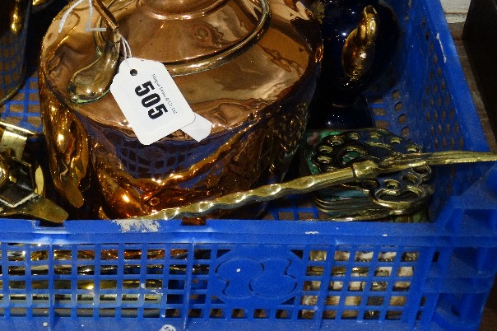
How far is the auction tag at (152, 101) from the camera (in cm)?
74.5
